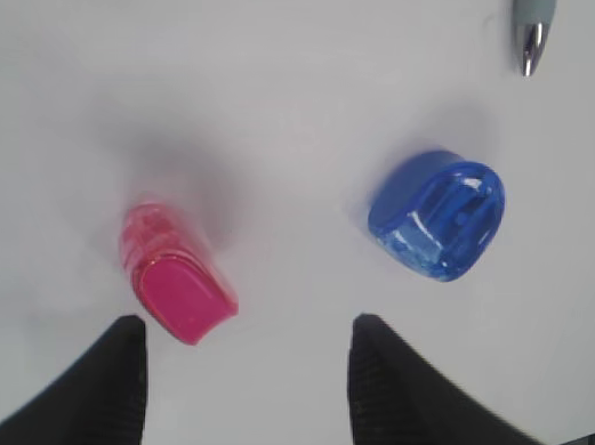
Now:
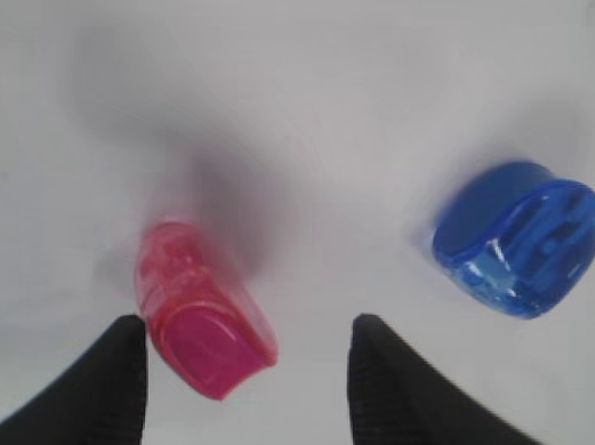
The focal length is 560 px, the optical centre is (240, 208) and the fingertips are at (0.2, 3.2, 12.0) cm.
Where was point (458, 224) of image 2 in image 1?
[387, 201]
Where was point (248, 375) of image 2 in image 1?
[216, 323]
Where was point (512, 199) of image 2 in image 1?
[427, 177]
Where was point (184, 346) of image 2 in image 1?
[160, 294]
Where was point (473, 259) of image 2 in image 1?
[397, 229]
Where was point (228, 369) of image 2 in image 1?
[199, 317]
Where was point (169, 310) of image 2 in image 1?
[146, 264]
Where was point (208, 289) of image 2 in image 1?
[179, 247]
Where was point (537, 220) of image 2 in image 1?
[449, 196]
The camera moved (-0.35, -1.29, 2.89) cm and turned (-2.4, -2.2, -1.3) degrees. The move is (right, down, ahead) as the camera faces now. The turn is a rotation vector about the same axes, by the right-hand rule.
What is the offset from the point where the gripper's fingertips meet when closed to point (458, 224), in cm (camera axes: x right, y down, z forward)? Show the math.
In image 1: (387, 201)
Lens distortion: small
Corrected for the turn = (387, 201) rotated by (2.4, 2.2, 1.3) degrees = (411, 181)
Shift in x = 411 - 458 = -47 px
Pixels from centre = 411 - 240 = 171 px
Depth = (focal length · move right - pixels from centre · move ahead) / shift = (560 · (-0.35) - 171 · 2.89) / (-47) = (-196 - 494.19) / (-47) = -690.19 / (-47) = 14.7 cm
Right of the camera = (x - centre x) · depth / focal length = (458 - 240) · 14.7 / 560 = 5.7 cm
Down from the camera = (y - centre y) · depth / focal length = (224 - 208) · 14.7 / 560 = 0.4 cm
From the fingertips = (right, down, depth) - fingertips = (5.7, 0.4, 14.7) - (0.2, 3.2, 12.0) = (5.5, -2.8, 2.7) cm
Between the fingers? no
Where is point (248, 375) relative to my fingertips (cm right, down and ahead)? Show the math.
In image 1: (216, 323)
Lens distortion: small
Corrected for the turn = (216, 323) rotated by (2.4, 2.2, 1.3) degrees = (235, 298)
Shift in y = 298 - 375 = -77 px
Pixels from centre = 298 - 208 = 90 px
Depth = (focal length · move down - pixels from centre · move ahead) / shift = (560 · (-1.29) - 90 · 2.89) / (-77) = (-722.4 - 260.1) / (-77) = -982.5 / (-77) = 12.8 cm
Right of the camera = (x - centre x) · depth / focal length = (248 - 240) · 12.8 / 560 = 0.2 cm
Down from the camera = (y - centre y) · depth / focal length = (375 - 208) · 12.8 / 560 = 3.8 cm
From the fingertips = (right, down, depth) - fingertips = (0.2, 3.8, 12.8) - (0.2, 3.2, 12.0) = (0.0, 0.6, 0.8) cm
Between the fingers? yes
